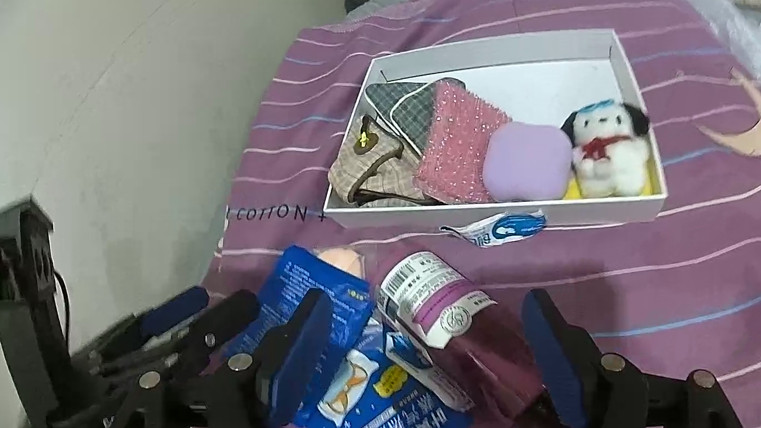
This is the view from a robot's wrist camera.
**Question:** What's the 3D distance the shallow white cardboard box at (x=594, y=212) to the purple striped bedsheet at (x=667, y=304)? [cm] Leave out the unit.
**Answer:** 8.3

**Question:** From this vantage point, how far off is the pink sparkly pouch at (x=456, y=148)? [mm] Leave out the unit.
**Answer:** 245

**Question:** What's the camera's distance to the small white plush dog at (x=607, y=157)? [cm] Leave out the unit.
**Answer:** 19.7

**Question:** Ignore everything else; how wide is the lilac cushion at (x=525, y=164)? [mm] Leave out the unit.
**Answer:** 62

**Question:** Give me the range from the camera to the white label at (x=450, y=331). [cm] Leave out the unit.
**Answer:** 17.9

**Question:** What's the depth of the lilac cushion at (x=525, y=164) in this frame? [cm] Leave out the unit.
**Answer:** 22.9

